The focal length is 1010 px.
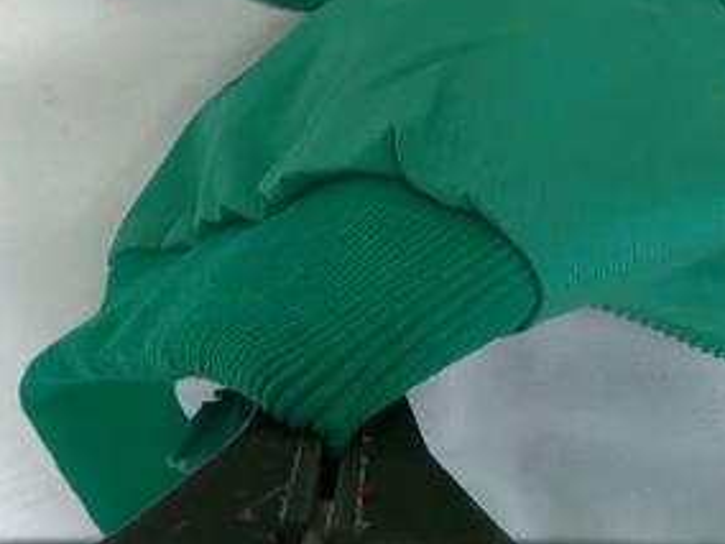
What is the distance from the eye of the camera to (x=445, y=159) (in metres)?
0.155

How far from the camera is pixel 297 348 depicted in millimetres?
124

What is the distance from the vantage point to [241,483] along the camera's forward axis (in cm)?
9.6

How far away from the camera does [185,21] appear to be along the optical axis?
1.039ft

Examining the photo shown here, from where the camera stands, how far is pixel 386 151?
157mm

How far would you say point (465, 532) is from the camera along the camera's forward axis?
0.083 meters

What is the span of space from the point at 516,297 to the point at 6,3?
0.218 m

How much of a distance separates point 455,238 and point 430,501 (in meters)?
0.058

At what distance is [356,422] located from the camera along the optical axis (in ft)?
0.373

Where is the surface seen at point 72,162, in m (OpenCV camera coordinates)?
(-0.088, -0.033, 0.306)

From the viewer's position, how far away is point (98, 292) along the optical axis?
311 millimetres

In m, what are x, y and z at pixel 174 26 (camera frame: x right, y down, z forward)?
(-0.059, -0.077, 0.316)

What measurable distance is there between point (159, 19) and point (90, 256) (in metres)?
0.077

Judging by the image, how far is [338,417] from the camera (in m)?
0.113

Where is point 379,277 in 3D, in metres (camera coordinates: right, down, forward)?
(0.002, 0.001, 0.135)
